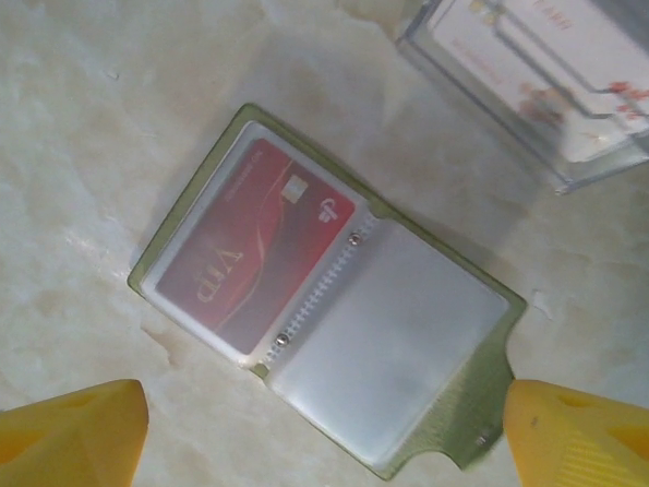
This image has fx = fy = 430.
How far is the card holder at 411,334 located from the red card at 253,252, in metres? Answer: 0.079 m
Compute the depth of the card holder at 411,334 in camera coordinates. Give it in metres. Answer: 0.191 m
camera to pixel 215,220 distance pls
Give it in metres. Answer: 0.194 m
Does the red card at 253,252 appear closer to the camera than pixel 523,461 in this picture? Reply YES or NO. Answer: NO
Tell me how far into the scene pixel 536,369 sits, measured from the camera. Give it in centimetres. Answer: 21.1 cm
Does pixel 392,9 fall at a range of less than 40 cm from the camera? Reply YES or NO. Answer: YES
